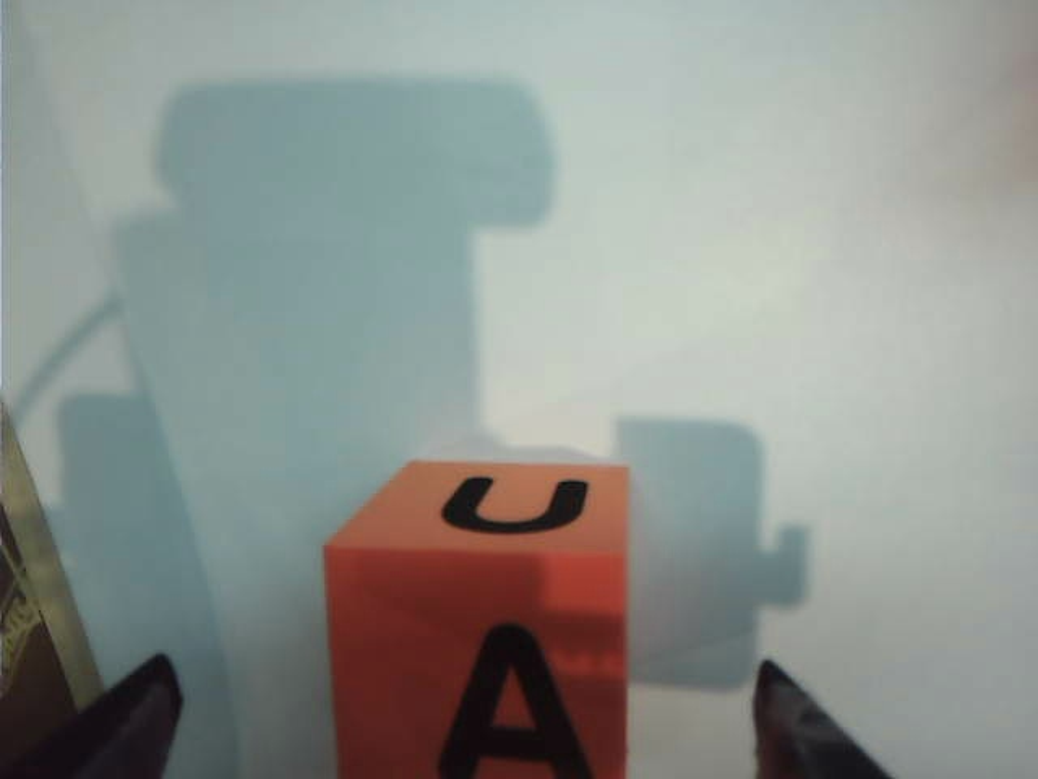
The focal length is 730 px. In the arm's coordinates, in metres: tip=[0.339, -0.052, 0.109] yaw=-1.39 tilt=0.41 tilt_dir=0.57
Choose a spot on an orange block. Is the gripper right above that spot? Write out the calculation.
Orange block: pixel (479, 624)
Going straight down, the gripper lands at: (504, 599)
Gap right in the picture ≈ -0.005 m
Gap up in the picture ≈ -0.004 m
Picture right, in the arm's axes = (cos(yaw), sin(yaw)) = (cos(-1.39), sin(-1.39)) = (0.180, -0.984)
Picture up, in the arm's axes = (-sin(yaw), cos(yaw)) = (0.984, 0.180)
Move = gap right · picture right + gap up · picture up = -0.005 · (0.180, -0.984) + (-0.004) · (0.984, 0.180) = (-0.005, 0.004) m
New position = tip + move = (0.339, -0.052) + (-0.005, 0.004) = (0.334, -0.048) m
Distance to move = √((-0.005)² + 0.004²) = 0.006 m
Lined up (within 0.02 m)? 0.006 < 0.02, so yes
